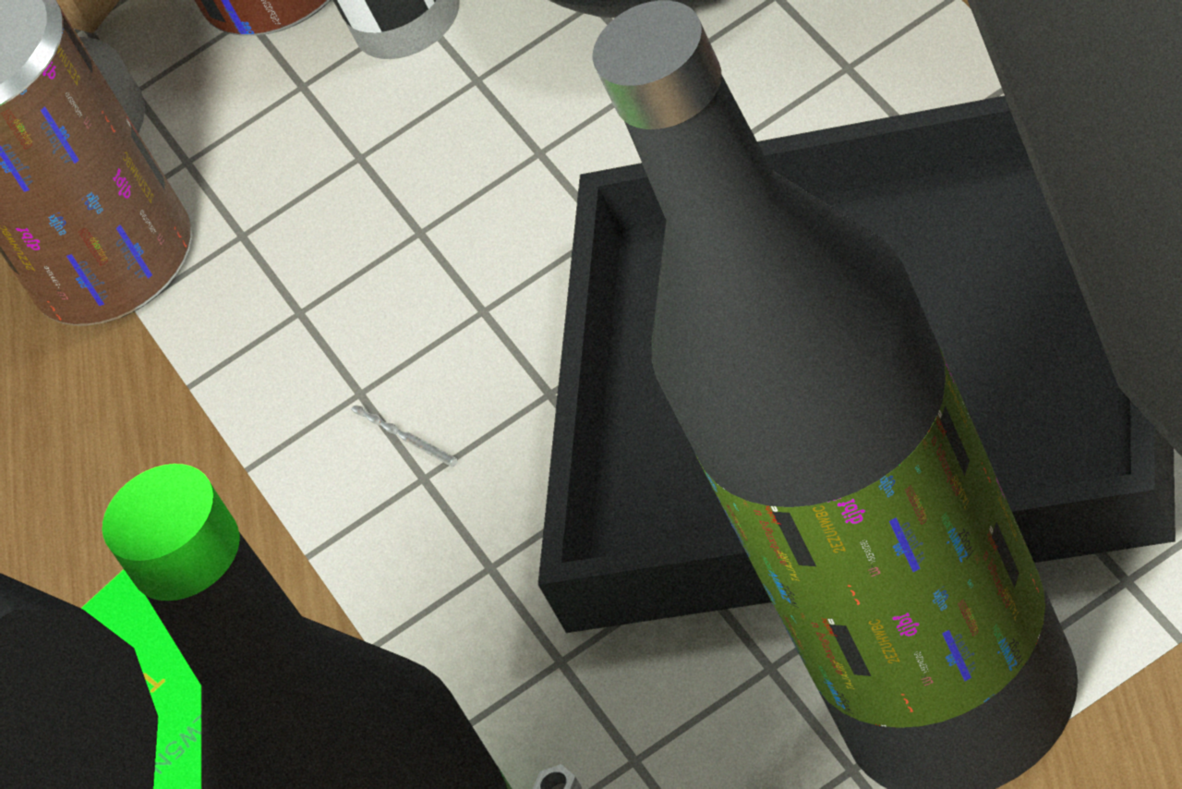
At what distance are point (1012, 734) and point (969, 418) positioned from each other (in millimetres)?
112

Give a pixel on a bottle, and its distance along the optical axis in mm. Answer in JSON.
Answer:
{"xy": [836, 439], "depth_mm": 1156}

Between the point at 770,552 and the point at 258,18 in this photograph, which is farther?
the point at 258,18

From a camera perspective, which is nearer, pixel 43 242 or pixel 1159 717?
pixel 1159 717

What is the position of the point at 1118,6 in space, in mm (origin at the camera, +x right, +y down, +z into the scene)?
(122, -89, 967)

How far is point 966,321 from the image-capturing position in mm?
1399

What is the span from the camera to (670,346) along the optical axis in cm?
115.8

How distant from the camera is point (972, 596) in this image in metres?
1.222

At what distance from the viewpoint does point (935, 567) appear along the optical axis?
1.205 metres

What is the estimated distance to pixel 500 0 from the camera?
5.204 feet

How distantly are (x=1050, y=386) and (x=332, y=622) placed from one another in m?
0.254

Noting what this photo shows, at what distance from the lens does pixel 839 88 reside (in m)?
1.494

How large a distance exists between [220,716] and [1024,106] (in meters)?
0.268

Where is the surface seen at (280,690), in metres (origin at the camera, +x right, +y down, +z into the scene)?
(-0.080, 0.076, 1.077)

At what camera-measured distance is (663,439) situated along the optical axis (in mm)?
1412

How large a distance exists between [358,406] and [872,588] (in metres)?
0.319

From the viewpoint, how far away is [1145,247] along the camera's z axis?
3.566 feet

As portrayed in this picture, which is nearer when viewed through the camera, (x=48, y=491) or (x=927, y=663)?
(x=927, y=663)
